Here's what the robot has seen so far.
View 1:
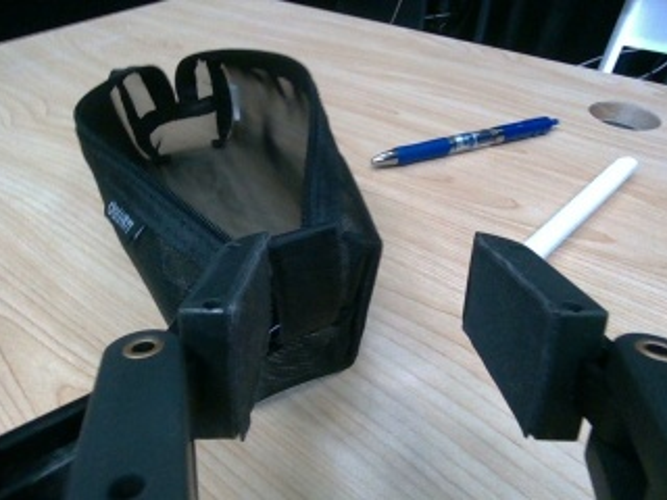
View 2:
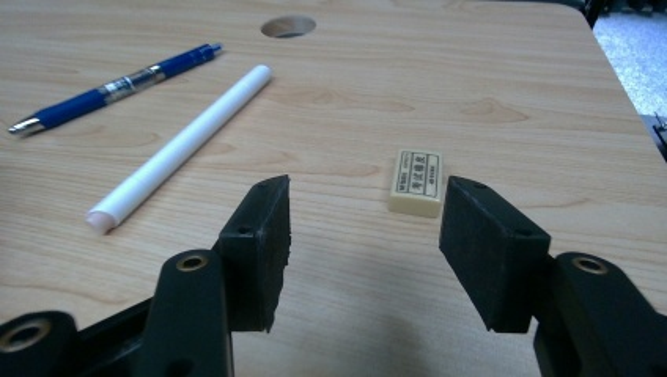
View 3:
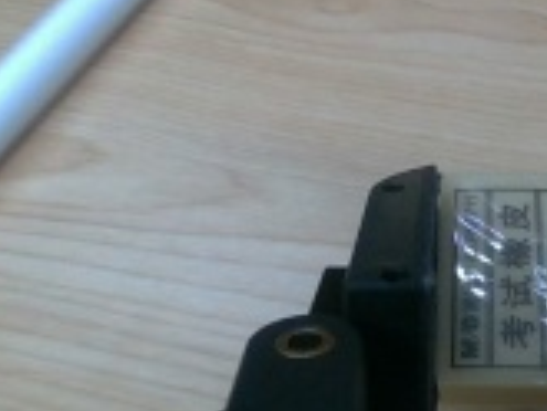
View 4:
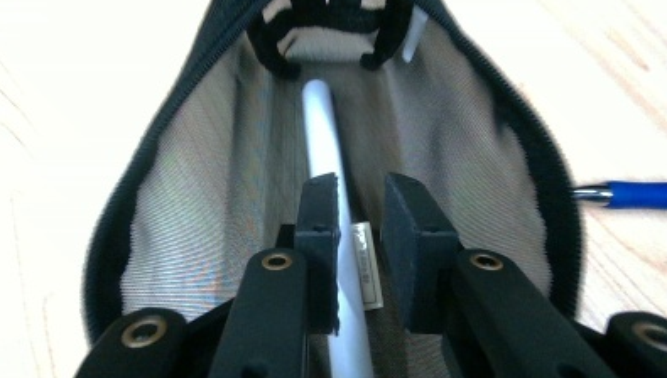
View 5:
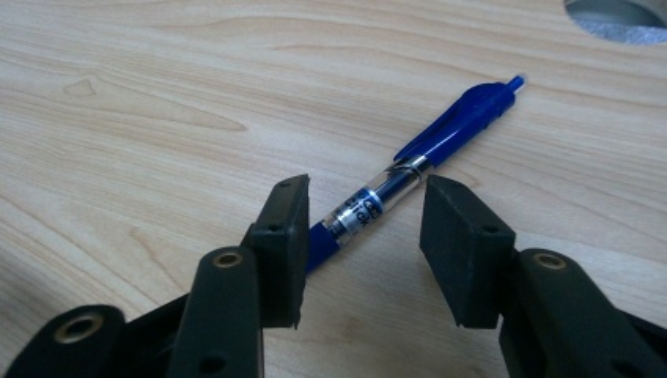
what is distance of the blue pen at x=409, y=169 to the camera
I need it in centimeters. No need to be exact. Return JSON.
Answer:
{"estimate_cm": 12}
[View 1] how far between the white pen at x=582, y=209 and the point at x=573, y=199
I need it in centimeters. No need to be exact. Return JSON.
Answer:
{"estimate_cm": 1}
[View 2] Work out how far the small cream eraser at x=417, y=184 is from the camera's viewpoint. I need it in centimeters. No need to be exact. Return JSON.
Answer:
{"estimate_cm": 15}
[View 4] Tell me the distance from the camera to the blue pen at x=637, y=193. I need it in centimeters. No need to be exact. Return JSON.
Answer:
{"estimate_cm": 15}
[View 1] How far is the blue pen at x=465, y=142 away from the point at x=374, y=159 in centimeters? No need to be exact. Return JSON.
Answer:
{"estimate_cm": 7}
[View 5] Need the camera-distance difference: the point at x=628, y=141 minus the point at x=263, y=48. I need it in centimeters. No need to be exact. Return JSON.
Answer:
{"estimate_cm": -5}
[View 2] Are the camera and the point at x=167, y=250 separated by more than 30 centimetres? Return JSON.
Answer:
{"estimate": false}
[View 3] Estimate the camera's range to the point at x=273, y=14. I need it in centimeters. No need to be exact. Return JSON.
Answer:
{"estimate_cm": 18}
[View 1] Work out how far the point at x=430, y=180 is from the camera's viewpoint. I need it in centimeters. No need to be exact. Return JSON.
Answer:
{"estimate_cm": 28}
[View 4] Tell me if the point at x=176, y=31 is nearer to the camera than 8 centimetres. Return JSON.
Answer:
{"estimate": false}
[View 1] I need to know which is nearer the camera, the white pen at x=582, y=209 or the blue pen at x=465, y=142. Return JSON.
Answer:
{"estimate": "white pen"}
